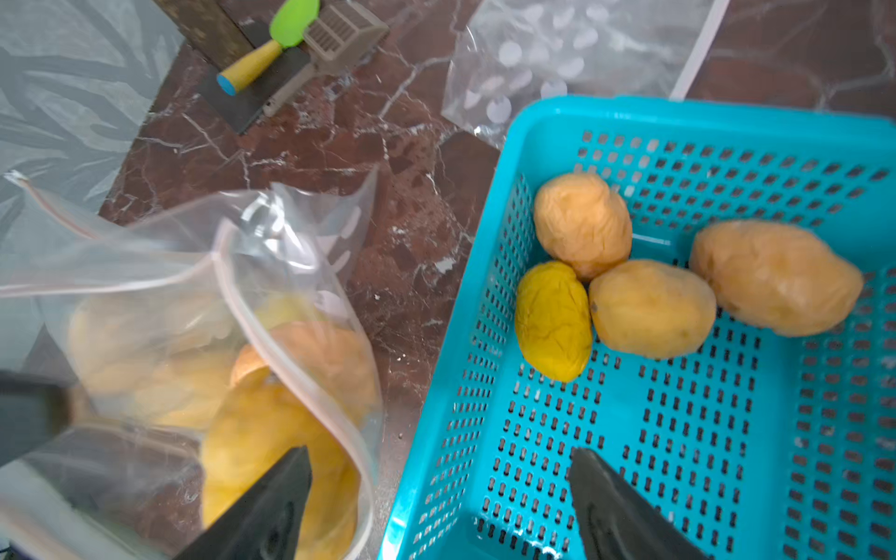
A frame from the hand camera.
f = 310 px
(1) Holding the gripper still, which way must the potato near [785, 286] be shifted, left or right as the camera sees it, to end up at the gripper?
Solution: left
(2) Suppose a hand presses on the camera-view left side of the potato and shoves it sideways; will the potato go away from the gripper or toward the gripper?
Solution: away from the gripper
